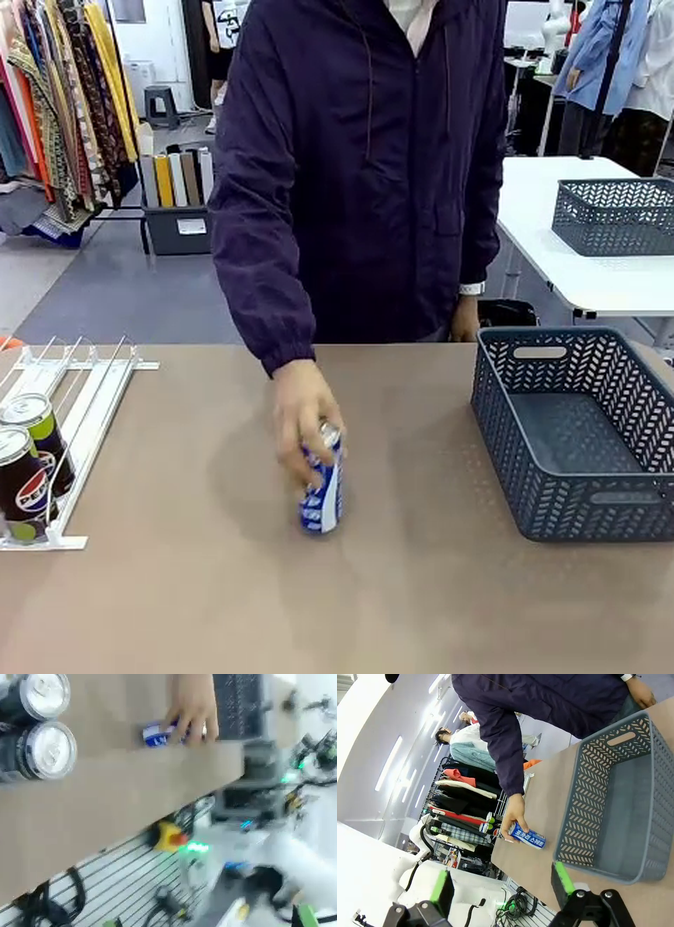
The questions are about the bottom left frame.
what depth is the gripped blue can located at (154,736) at
I need it in meters. Digits only.
Answer: 0.643
Depth estimate for the dispenser cans located at (51,751), please. I need it in meters. Digits only.
Answer: 0.283
Looking at this photo, what's the depth of point (147,923)? I need it in meters. Digits only.
Answer: 0.907
